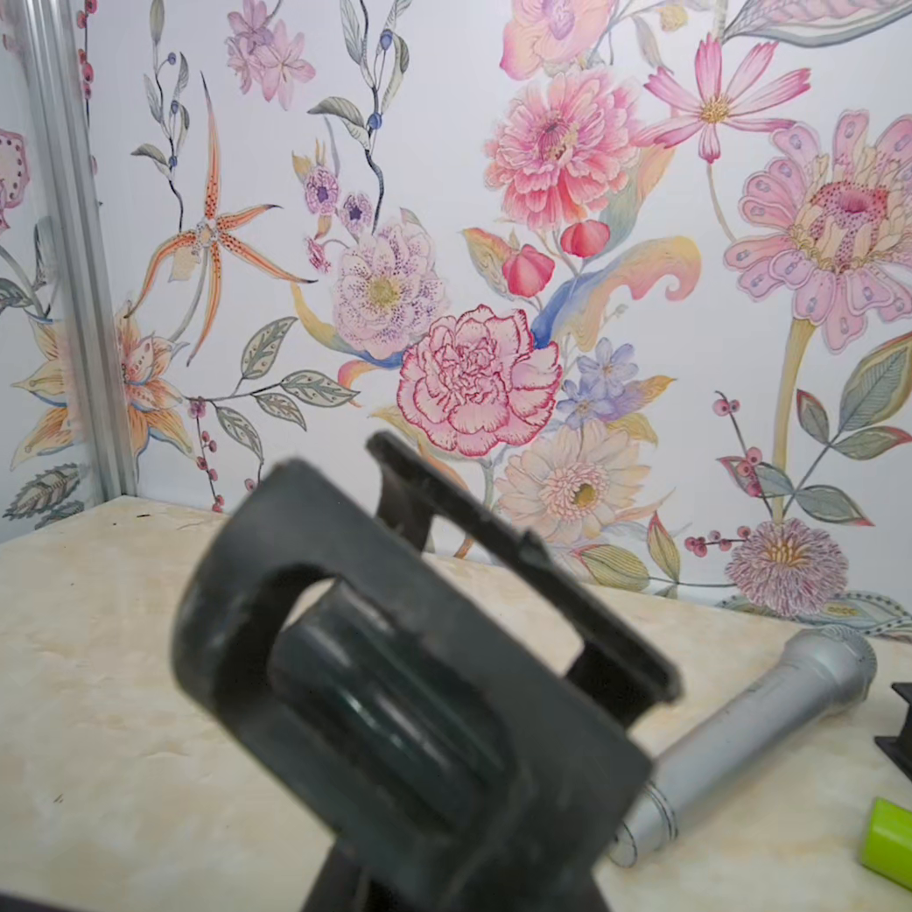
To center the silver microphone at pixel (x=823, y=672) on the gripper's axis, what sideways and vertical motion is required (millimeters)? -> 224 mm right / 157 mm down
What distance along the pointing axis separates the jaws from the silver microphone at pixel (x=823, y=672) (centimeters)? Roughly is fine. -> 22 cm
